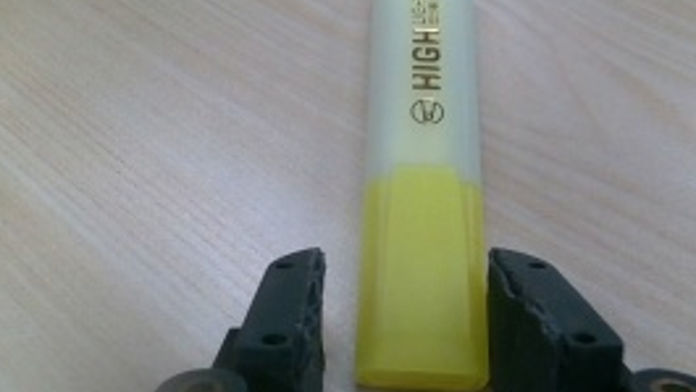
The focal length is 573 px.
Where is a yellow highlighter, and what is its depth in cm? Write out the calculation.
Position in the image: (426, 169)
Opposite edges: (366, 169), (479, 169)
Apparent size = 479 − 366 = 113 px
Actual size ≈ 2.4 cm
Distance = focal length × actual size ÷ apparent size = 573 × 2.4 ÷ 113 = 12.2 cm
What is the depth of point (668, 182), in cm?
13.1
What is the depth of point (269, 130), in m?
0.14
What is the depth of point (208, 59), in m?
0.15
